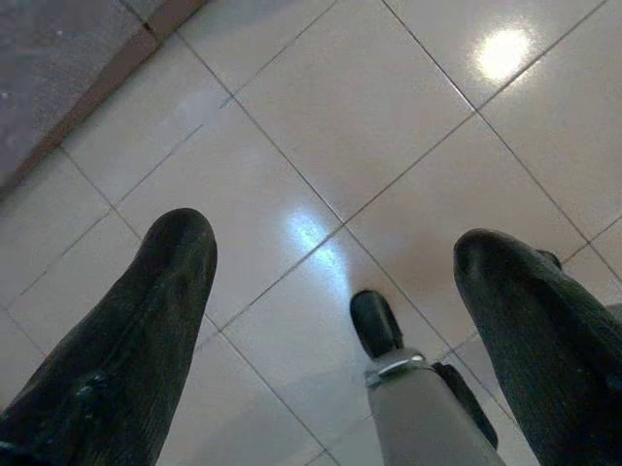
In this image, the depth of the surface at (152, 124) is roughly 68.0 cm.
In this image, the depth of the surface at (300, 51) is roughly 65.6 cm.
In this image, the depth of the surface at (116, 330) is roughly 6.2 cm.
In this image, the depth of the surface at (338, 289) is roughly 67.8 cm.
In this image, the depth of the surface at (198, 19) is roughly 66.0 cm.
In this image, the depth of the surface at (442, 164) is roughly 65.0 cm.
